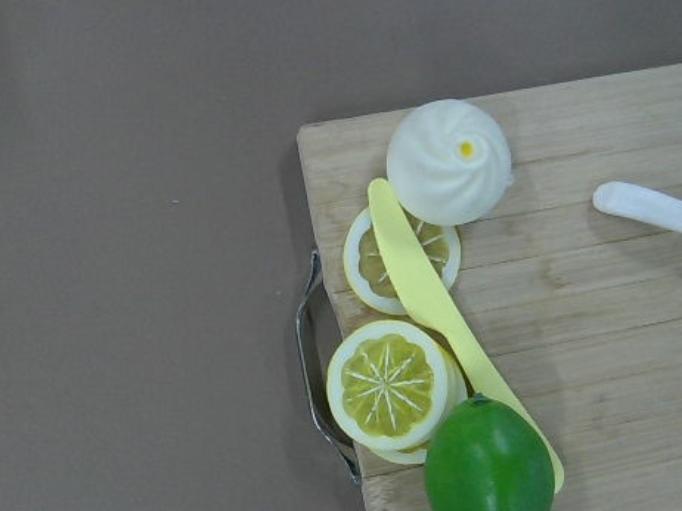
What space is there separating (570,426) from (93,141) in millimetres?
277

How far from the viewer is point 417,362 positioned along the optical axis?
0.321 metres

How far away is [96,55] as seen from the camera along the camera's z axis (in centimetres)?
34.6

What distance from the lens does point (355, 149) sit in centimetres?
34.2

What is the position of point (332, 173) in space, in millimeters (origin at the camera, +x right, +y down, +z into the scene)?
(-4, -41, 340)

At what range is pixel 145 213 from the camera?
34.3cm

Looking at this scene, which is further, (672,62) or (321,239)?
(672,62)

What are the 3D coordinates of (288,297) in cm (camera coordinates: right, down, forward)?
(-2.7, 2.1, 34.7)

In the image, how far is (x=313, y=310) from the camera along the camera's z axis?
34.8cm

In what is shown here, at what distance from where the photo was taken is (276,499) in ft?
1.111

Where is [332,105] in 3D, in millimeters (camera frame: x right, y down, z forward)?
(-4, -78, 358)

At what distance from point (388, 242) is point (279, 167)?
0.070 meters

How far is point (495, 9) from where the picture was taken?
0.372 meters

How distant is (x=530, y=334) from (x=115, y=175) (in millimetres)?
222

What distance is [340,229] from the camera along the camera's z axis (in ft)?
1.107

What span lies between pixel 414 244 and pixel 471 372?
0.067 metres

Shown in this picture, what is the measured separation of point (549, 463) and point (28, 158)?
11.22 inches

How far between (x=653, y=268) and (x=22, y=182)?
320 mm

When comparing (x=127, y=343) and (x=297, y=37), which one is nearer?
(x=127, y=343)

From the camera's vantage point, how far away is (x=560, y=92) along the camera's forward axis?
35.7 centimetres
